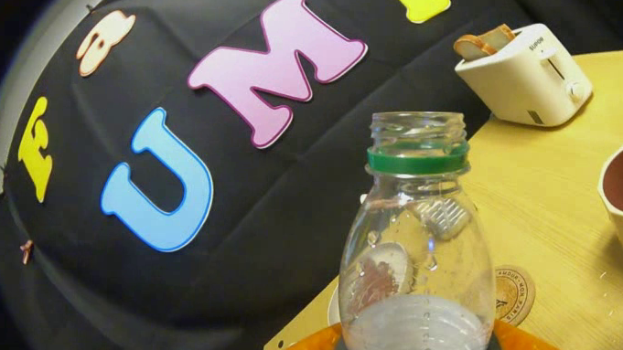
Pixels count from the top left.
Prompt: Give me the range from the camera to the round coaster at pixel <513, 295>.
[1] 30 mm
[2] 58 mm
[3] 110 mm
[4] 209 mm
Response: 4

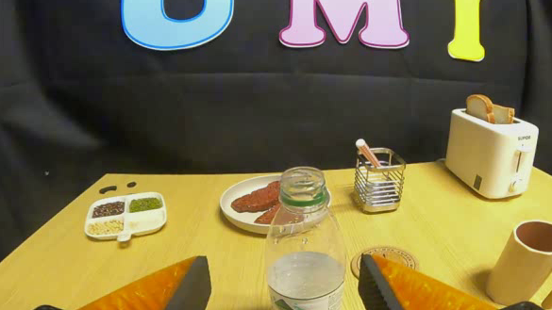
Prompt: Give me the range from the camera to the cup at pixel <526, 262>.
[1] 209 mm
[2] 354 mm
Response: 1

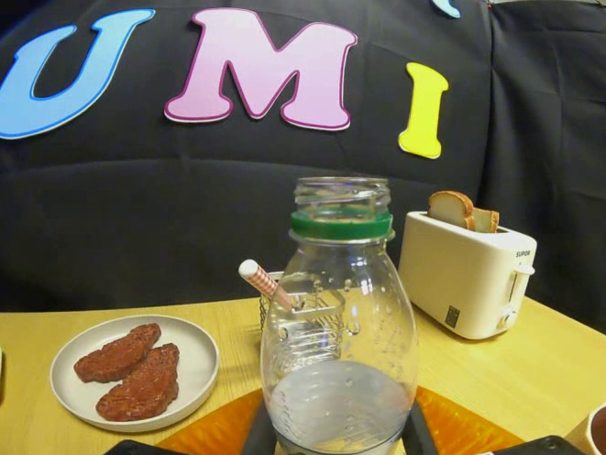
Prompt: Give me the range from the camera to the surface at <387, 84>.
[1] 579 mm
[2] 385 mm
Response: 1

